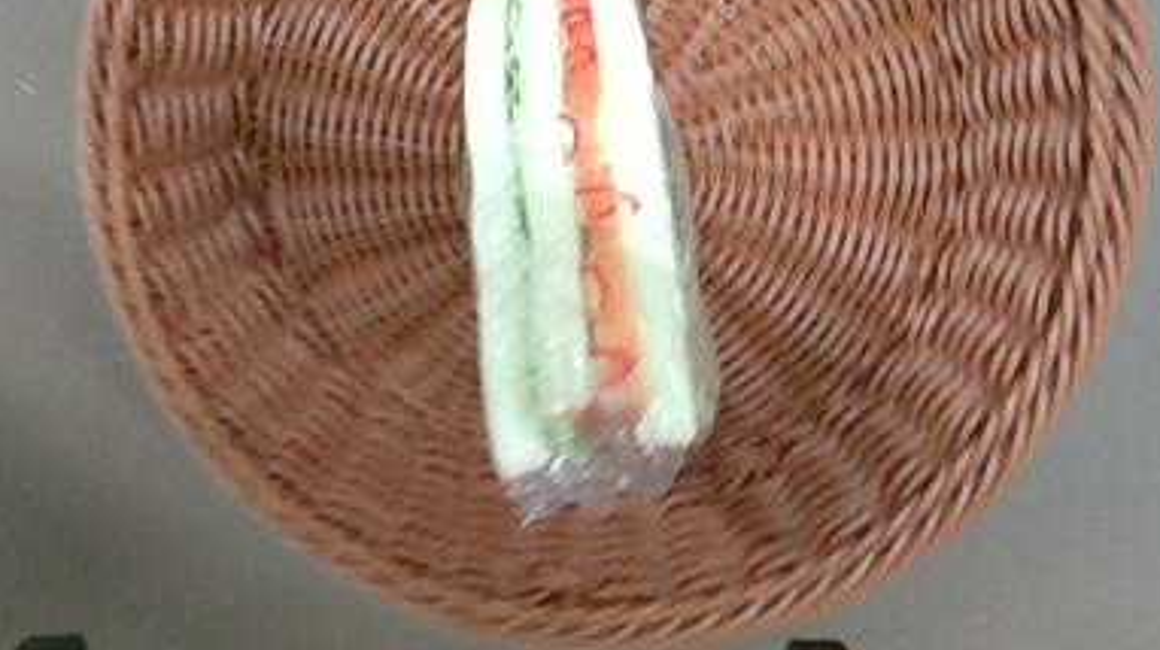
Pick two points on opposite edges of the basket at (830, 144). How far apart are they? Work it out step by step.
Real size ≈ 29.0 cm
Edge pixels: (83, 116), (1146, 116)
Apparent size = 1146 − 83 = 1063 px
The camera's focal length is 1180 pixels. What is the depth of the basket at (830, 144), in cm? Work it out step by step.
Distance from the camera = focal length × real size / apparent size = 1180 × 29.0 / 1063 = 32.2 cm
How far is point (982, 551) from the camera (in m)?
0.396
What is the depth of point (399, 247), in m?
0.376
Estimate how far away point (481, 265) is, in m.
0.291
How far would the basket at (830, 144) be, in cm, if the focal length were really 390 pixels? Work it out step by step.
Distance from the camera = focal length × real size / apparent size = 390 × 29.0 / 1063 = 10.6 cm
